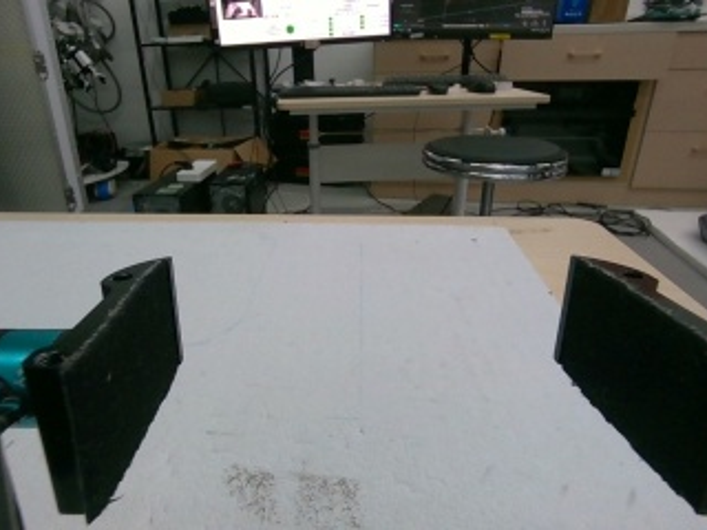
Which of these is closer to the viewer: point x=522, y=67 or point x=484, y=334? point x=484, y=334
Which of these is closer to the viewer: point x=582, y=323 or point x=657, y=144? point x=582, y=323
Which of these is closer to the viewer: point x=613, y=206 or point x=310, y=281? point x=310, y=281
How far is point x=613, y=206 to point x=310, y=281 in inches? 102.2 inches
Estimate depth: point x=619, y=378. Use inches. 3.5 inches
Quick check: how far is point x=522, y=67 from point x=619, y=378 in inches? 98.0 inches
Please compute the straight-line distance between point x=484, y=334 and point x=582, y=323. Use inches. 7.1 inches
